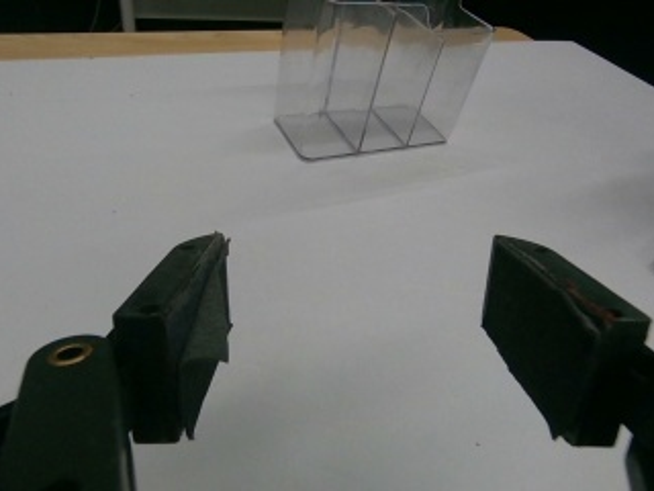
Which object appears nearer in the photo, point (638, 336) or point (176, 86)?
point (638, 336)

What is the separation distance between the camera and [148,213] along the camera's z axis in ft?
0.781

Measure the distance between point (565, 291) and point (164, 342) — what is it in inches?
2.68

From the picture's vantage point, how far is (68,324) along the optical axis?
184 mm

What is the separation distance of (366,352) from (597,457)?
0.347ft

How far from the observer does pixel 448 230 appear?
0.906 feet

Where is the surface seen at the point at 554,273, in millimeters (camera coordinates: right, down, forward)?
(43, 5, 85)

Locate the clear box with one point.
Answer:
(377, 78)

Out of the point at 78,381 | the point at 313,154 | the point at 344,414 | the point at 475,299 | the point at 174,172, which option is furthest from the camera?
the point at 313,154

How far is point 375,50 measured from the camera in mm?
257

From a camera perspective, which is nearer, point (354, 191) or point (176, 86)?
point (354, 191)

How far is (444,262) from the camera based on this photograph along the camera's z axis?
10.04 inches

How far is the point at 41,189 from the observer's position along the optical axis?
0.236m

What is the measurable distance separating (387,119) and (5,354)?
0.815 feet

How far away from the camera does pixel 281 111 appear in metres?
0.311

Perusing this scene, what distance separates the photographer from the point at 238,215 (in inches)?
9.86

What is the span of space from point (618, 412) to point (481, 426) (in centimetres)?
12.6

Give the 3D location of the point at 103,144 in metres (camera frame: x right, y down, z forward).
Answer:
(-0.140, -0.063, 0.272)
